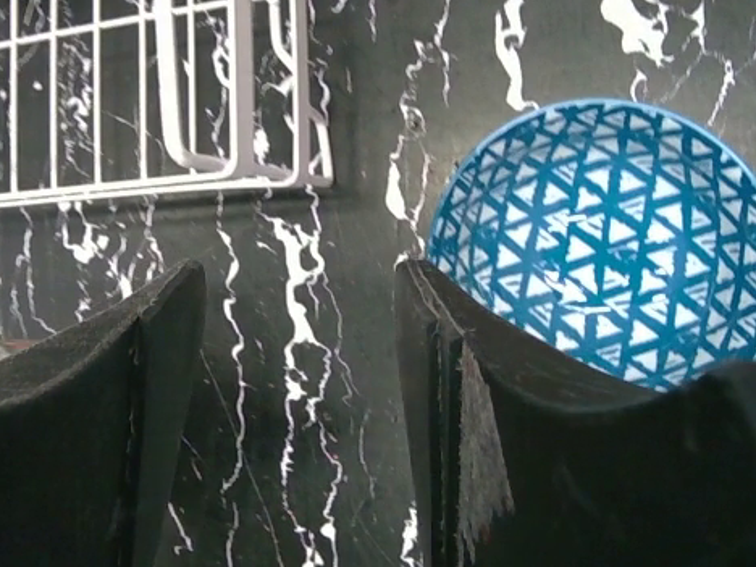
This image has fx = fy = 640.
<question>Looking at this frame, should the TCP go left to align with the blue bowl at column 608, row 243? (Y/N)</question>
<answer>N</answer>
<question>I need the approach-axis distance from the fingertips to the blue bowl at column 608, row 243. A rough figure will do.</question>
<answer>~68 mm</answer>
